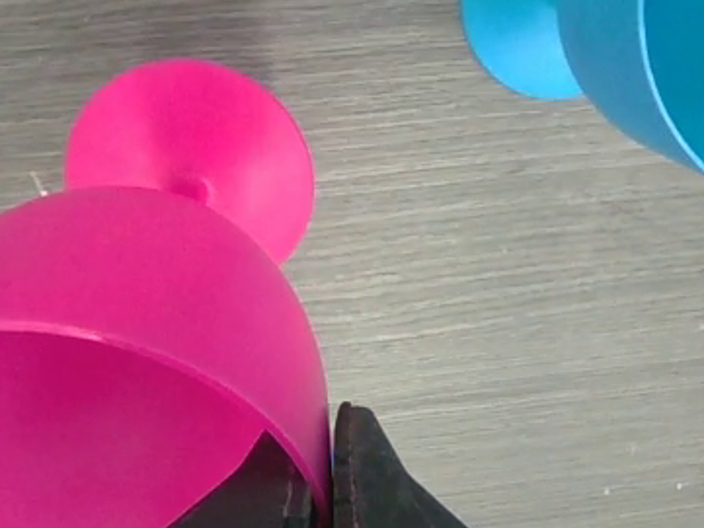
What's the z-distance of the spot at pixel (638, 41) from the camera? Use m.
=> Its depth is about 0.160m.
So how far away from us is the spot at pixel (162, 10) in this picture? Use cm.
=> About 30.2cm from the camera.
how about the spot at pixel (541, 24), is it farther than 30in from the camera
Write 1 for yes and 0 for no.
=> 0
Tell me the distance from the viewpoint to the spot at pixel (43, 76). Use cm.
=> Depth: 30.3cm.
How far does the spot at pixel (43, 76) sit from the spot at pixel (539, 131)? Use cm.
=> I get 18.5cm.
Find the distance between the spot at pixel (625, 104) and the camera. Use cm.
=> About 18.4cm.
